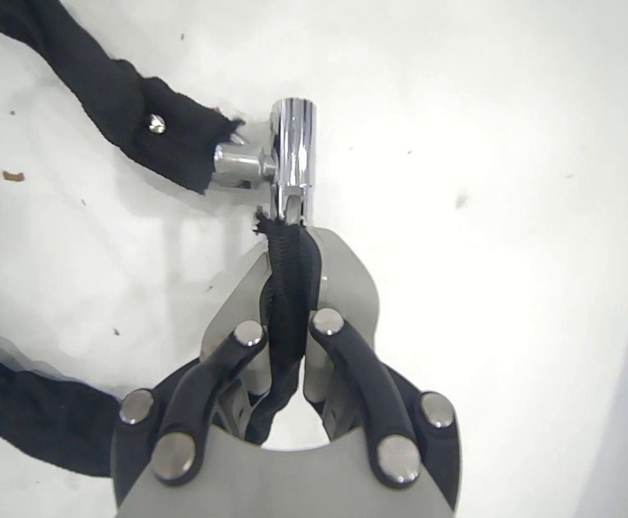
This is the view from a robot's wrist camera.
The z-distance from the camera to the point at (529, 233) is 194mm.
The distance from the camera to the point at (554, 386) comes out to 244mm.
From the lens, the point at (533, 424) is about 249mm away.
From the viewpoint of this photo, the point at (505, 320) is 207mm away.
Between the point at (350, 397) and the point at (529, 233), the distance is 182mm.
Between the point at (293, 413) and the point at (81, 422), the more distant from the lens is the point at (293, 413).
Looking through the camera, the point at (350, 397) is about 75mm away.
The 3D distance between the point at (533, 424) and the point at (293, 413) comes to 215mm.
